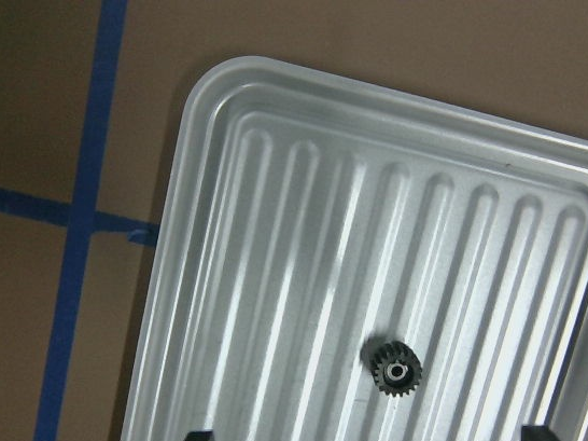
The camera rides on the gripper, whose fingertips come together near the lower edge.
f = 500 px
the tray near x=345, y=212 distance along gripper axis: 6.5cm.
